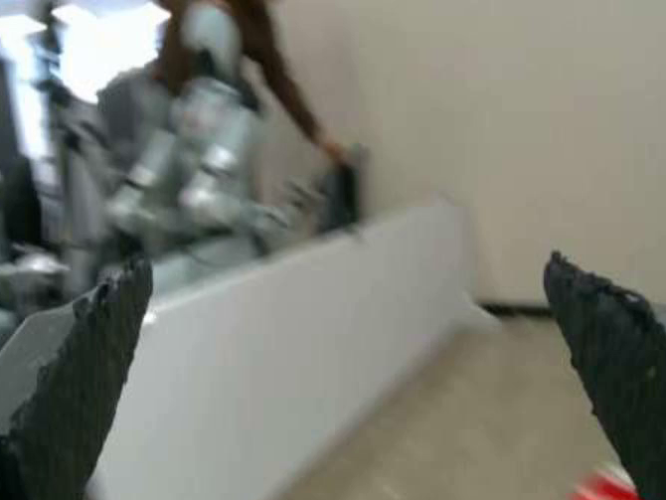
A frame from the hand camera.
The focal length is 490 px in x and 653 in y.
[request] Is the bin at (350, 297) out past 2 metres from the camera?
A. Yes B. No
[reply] B
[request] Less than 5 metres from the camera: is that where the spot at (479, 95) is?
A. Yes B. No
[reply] A
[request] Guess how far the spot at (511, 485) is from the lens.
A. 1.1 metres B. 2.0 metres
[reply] A
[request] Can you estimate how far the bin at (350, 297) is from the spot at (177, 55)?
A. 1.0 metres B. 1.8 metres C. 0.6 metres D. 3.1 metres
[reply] A
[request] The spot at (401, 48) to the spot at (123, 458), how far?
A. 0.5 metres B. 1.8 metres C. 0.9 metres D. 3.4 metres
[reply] B
